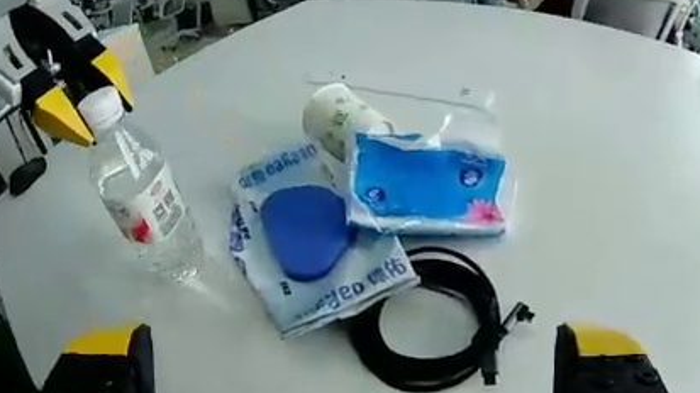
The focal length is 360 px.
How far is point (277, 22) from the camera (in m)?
1.02
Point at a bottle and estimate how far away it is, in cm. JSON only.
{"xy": [133, 177], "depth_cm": 22.4}
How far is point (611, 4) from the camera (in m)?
0.95
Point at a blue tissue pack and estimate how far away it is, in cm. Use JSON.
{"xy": [414, 185], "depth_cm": 30.8}
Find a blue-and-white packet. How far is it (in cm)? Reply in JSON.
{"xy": [373, 270], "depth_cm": 27.1}
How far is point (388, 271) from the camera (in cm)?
26.5
